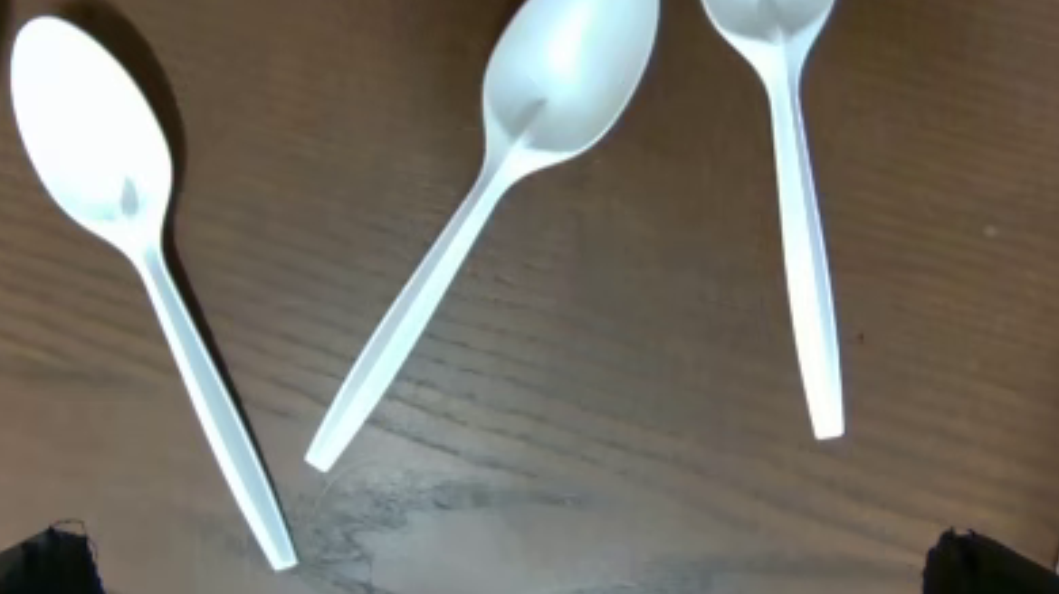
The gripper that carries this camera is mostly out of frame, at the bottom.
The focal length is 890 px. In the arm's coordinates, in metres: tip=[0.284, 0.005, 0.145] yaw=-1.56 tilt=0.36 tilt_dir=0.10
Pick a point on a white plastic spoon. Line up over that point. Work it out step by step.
White plastic spoon: at (568, 55)
Spot straight below the gripper: (514, 336)
Offset right in the picture ~ 0.014 m
Offset up in the picture ~ 0.077 m
Picture right, in the arm's axes = (cos(yaw), sin(yaw)) = (cos(-1.56), sin(-1.56)) = (0.011, -1.000)
Picture up, in the arm's axes = (-sin(yaw), cos(yaw)) = (1.000, 0.011)
Move = offset right * picture right + offset up * picture up = 0.014 * (0.011, -1.000) + 0.077 * (1.000, 0.011) = (0.077, -0.013) m
Goal = tip + move = (0.284, 0.005) + (0.077, -0.013) = (0.361, -0.008) m
Distance to move = sqrt(0.077**2 + (-0.013)**2) = 0.078 m
Already lined up (within 0.02 m)? 0.078 >= 0.02, so no
